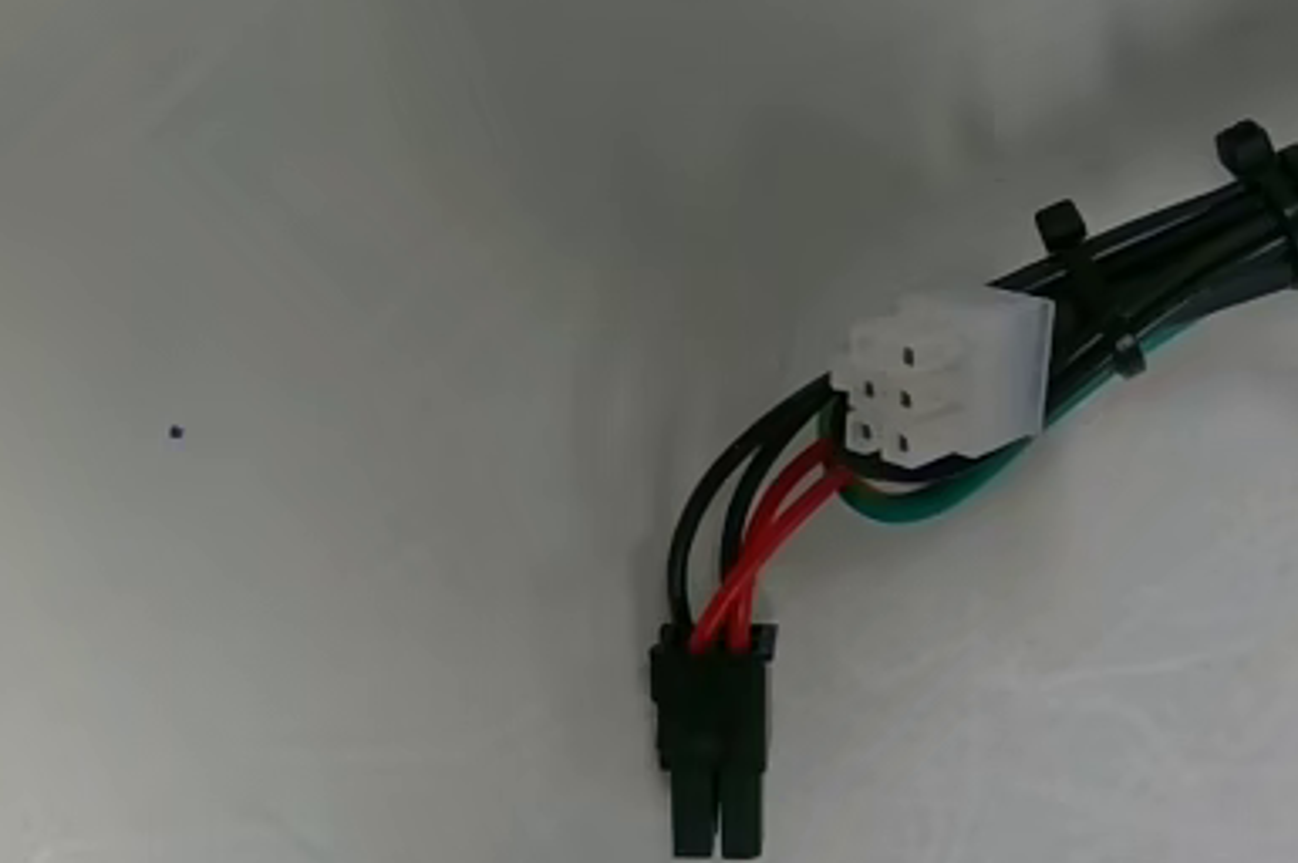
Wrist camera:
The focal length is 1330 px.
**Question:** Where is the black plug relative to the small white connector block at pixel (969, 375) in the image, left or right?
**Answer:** left

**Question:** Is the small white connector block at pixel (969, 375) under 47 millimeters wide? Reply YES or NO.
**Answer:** YES

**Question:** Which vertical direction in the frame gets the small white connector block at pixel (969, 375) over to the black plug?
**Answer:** down

